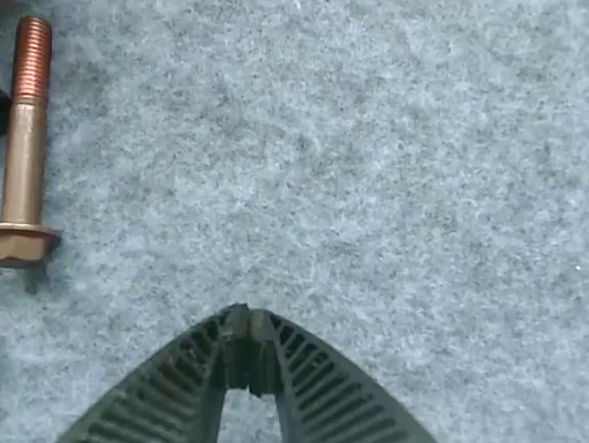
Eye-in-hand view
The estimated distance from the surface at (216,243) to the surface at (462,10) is ten centimetres.
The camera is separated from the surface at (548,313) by thirteen centimetres.
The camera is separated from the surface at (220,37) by sixteen centimetres.
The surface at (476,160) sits fourteen centimetres from the camera.
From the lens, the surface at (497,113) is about fourteen centimetres away.
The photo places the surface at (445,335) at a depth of fourteen centimetres.
